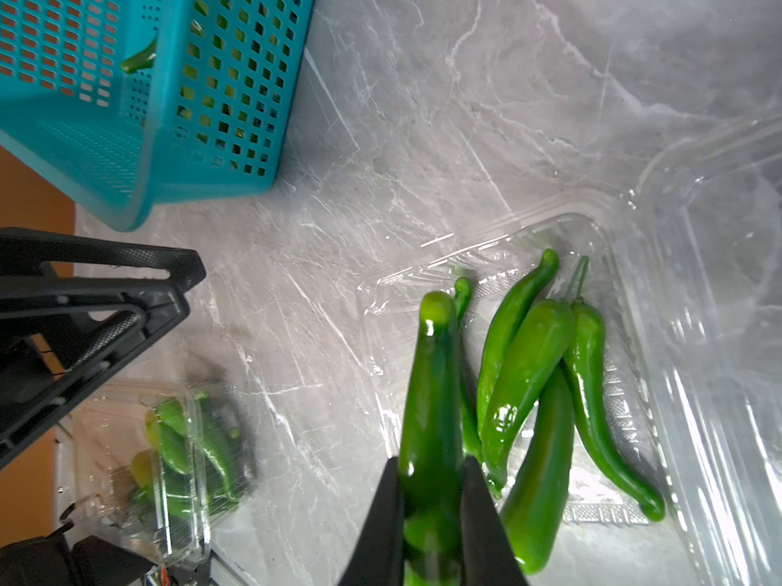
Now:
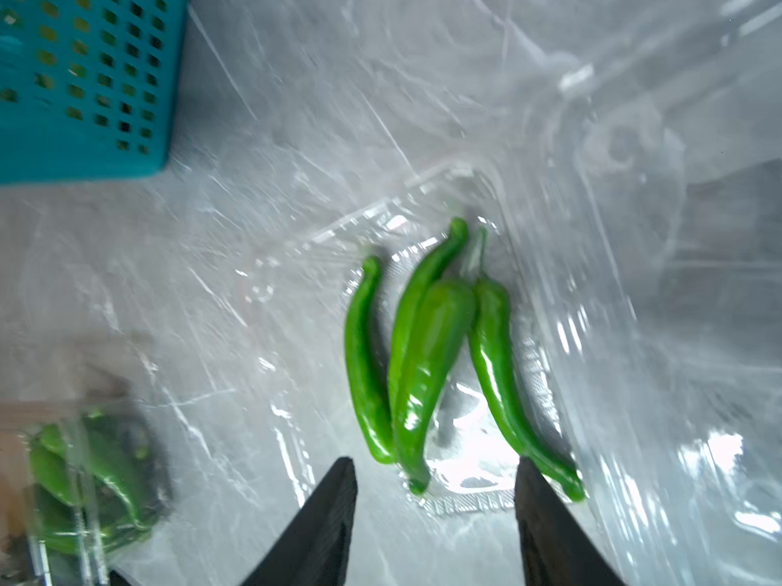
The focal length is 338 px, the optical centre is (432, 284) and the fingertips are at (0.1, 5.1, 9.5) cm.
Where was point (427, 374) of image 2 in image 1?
[522, 390]
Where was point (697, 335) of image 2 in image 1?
out of view
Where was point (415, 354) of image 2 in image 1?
[512, 371]
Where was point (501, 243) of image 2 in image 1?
[592, 274]
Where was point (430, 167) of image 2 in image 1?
[544, 211]
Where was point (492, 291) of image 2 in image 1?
[590, 316]
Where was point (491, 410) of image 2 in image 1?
[578, 427]
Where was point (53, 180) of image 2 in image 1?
[198, 199]
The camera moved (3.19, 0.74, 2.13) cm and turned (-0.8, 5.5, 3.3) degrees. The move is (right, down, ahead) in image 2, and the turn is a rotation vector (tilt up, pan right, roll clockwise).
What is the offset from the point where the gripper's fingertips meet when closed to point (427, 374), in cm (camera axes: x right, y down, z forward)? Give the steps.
Match in image 1: (522, 390)
Lens distortion: small
With the camera's turn undone = (522, 390) rotated by (0.8, -5.5, -3.3) degrees = (493, 378)
Shift in x = 493 - 427 = 66 px
Pixels from centre = 493 - 432 = 61 px
Depth = (focal length × move right - pixels from centre × move ahead) / shift = (338 × 3.19 - 61 × 2.13) / 66 = (1078.22 - 129.93) / 66 = 948.29 / 66 = 14.4 cm
Right of the camera ≈ -0.2 cm
Down from the camera ≈ 3.6 cm
Offset = (right, down, depth) - fingertips = (-0.2, 3.6, 14.4) - (0.1, 5.1, 9.5) = (-0.3, -1.5, 4.9) cm
Is that point where the fingertips would close? no
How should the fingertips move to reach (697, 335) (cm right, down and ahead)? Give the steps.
Match in image 1: out of view, so can't triangulate
Depth by eye ≈ 14.2 cm
Right of the camera ≈ 11.2 cm
Down from the camera ≈ 2.0 cm
Offset = (right, down, depth) - fingertips = (11.2, 2.0, 14.2) - (0.1, 5.1, 9.5) = (11.1, -3.1, 4.7) cm
Is that point where the fingertips would close? no
